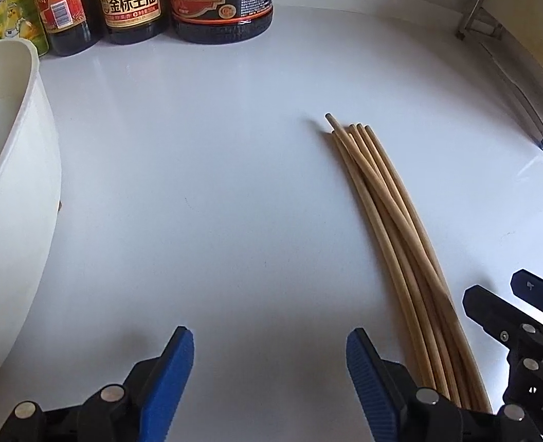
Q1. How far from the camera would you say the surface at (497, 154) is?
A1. About 233 mm.

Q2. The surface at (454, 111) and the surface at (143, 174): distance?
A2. About 273 mm.

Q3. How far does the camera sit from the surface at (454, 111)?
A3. About 251 mm.

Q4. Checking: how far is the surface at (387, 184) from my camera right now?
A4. About 193 mm.

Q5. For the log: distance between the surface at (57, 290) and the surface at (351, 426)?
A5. About 178 mm.

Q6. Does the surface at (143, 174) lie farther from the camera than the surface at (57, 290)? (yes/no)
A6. Yes.

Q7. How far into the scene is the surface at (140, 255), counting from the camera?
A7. About 163 mm.

